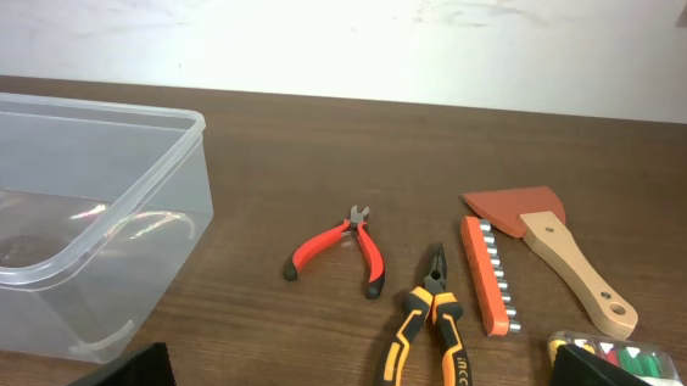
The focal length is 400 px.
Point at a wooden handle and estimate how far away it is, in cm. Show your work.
Pixel: (548, 238)
Opposite edges: (527, 213), (629, 334)
Span in the image = sqrt((629 - 527)^2 + (334 - 213)^2) = 158 px
Actual span ≈ 12.9 cm
Depth = focal length * actual span / span in the image = 400 * 12.9 / 158 = 32.7 cm
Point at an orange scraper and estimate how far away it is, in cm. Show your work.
Pixel: (524, 211)
Opposite edges: (502, 190), (638, 319)
Span in the image = sqrt((638 - 502)^2 + (319 - 190)^2) = 187 px
Actual span ≈ 17.0 cm
Depth = focal length * actual span / span in the image = 400 * 17.0 / 187 = 36.4 cm
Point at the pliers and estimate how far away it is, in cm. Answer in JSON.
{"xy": [353, 224], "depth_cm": 36.1}
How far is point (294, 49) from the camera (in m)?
0.576
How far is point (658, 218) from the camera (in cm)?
39.5
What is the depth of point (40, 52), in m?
0.620
